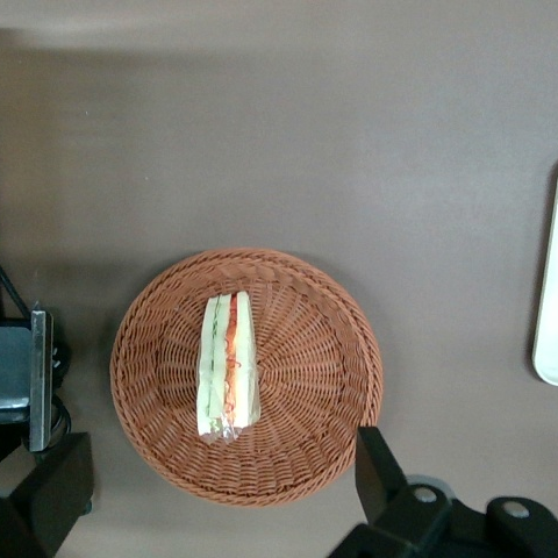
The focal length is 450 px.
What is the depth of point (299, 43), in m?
0.477
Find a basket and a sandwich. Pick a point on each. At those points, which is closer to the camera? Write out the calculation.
Basket: at (306, 384), depth ≈ 52.6 cm
Sandwich: at (228, 360), depth ≈ 44.5 cm
Compare the depths: 44.5 < 52.6
Answer: sandwich
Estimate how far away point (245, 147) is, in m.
0.497
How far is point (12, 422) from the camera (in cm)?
47.2
